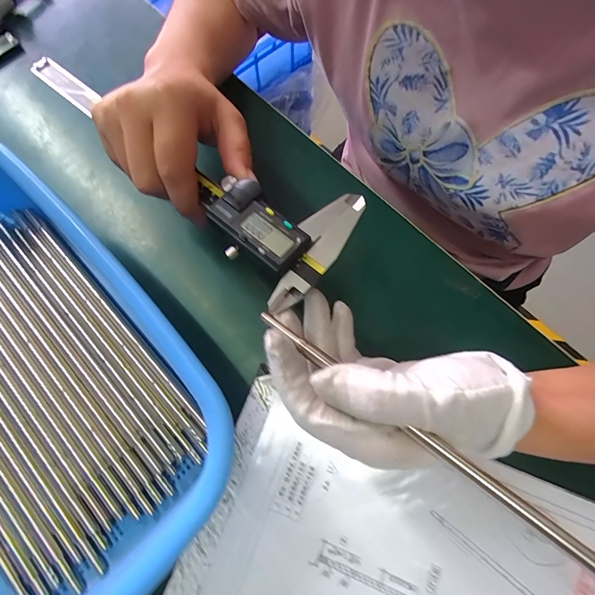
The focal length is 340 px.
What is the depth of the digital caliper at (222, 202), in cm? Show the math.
Opposite edges: (42, 58), (289, 307)
Physical size ≈ 23.0 cm
Apparent size = √((289 − 42)² + (307 − 58)²) = 351 px
Depth = focal length × physical size / apparent size = 340 × 23.0 / 351 = 22.3 cm
